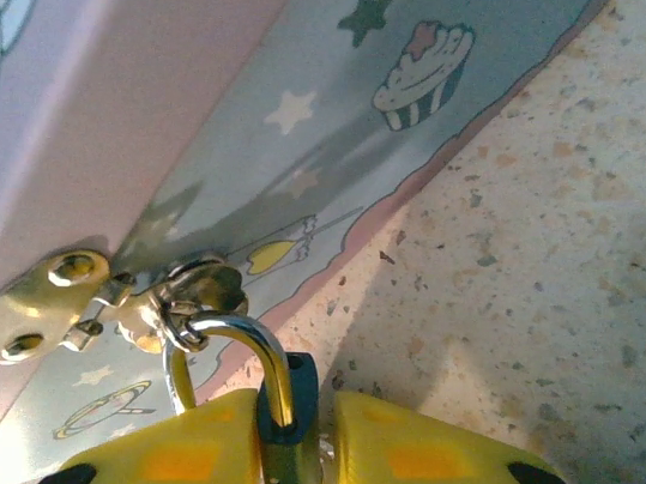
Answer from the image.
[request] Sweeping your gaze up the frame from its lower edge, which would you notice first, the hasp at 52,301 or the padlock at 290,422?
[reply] The padlock.
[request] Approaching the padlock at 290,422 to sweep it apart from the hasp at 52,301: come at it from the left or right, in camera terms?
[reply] Left.
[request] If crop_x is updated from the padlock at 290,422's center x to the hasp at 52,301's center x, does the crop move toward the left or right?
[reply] Left.
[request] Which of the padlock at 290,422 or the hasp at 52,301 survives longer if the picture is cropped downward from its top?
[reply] The padlock.
